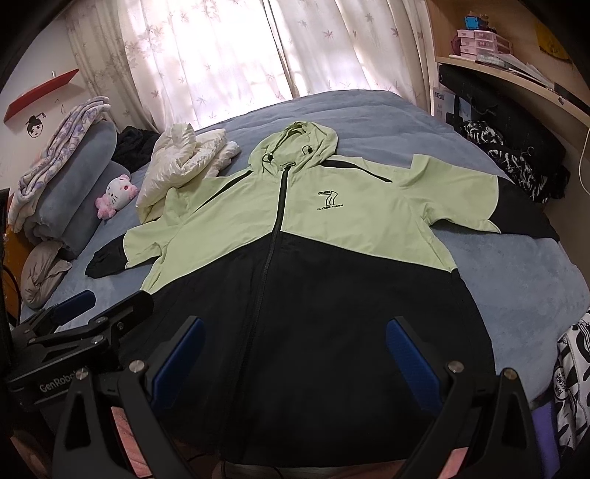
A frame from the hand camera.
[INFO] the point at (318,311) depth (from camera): 27 cm
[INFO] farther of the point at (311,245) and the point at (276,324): the point at (311,245)
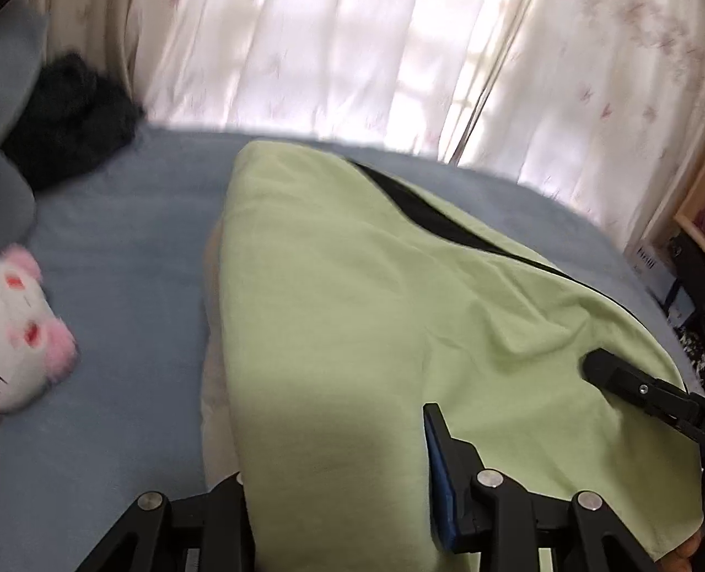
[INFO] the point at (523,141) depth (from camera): 88 cm
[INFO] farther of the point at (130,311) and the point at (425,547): the point at (130,311)
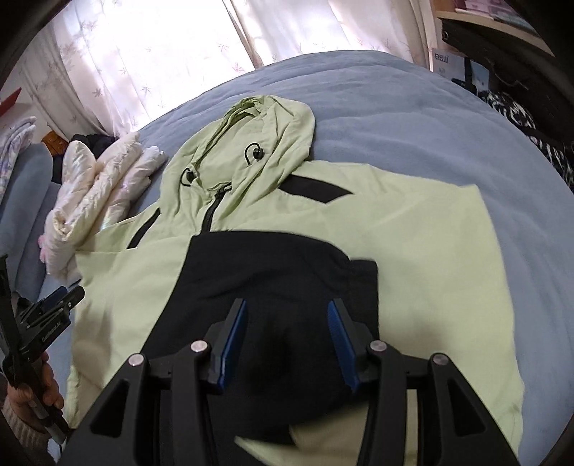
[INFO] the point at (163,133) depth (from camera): 55 cm
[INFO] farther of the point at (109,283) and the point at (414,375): the point at (109,283)
